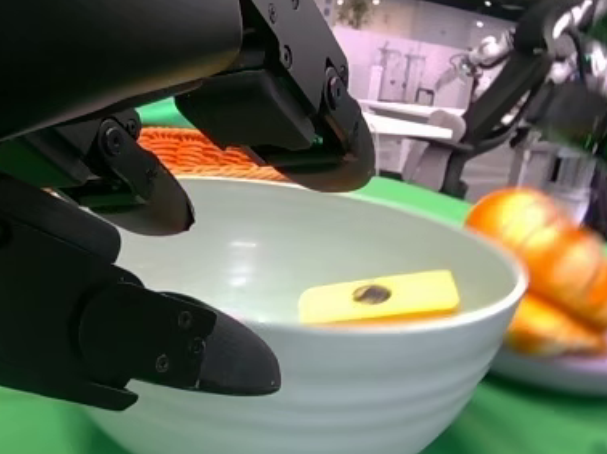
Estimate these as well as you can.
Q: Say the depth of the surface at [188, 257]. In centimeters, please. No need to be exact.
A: ~35 centimeters
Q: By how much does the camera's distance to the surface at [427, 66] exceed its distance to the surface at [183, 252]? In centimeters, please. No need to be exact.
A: ~653 centimeters
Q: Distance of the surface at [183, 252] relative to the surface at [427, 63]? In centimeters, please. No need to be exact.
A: ~691 centimeters
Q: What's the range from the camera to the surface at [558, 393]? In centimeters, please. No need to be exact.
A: ~36 centimeters
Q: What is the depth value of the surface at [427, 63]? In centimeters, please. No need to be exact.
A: ~688 centimeters
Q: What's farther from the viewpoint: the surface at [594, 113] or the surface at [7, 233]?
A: the surface at [594, 113]
